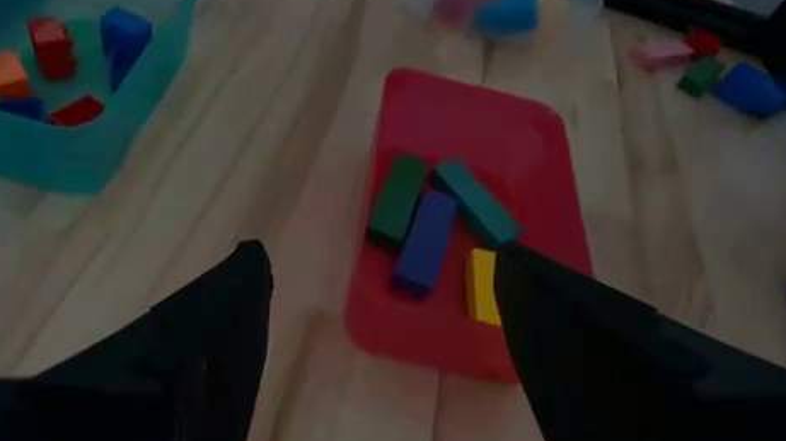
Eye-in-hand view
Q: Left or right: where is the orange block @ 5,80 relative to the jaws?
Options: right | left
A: left
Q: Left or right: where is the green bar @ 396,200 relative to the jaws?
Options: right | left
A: right
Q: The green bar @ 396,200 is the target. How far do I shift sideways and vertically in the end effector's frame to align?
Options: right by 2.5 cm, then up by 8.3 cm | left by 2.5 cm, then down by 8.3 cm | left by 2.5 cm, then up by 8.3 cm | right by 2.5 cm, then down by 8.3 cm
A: right by 2.5 cm, then down by 8.3 cm
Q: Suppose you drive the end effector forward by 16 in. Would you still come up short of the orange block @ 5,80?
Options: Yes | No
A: No
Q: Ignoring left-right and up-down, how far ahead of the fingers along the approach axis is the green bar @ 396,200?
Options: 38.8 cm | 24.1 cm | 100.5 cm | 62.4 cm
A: 24.1 cm
